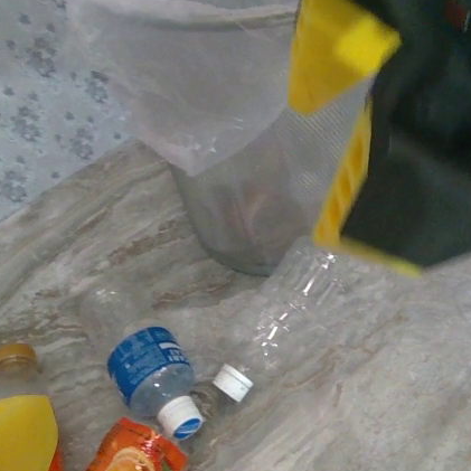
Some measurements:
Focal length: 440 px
The side offset from the fingertips to the white cap near (x=229, y=380) works out to 3.5 centimeters to the left.
Compared with the fingertips, the blue-labelled bottle sits off to the side by 9.7 centimeters to the left.
Looking down the gripper's axis, the fingertips are behind the blue-labelled bottle by 20.8 centimeters.
The white cap near (x=229, y=380) sits 37.5 centimeters from the camera.
